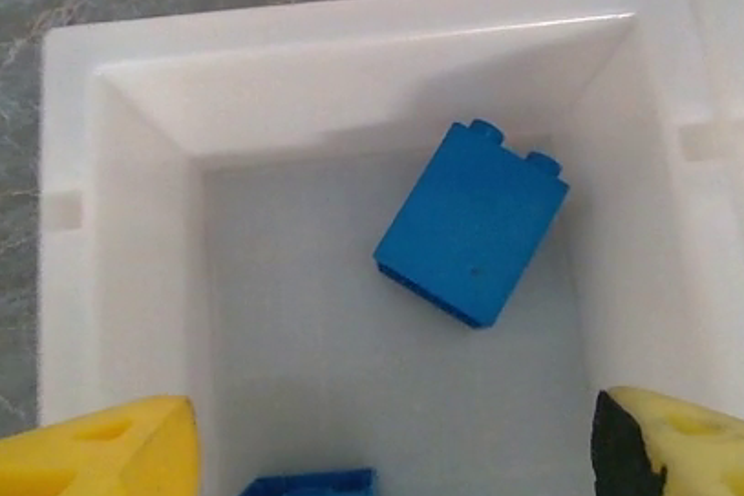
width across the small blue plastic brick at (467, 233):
31 mm.
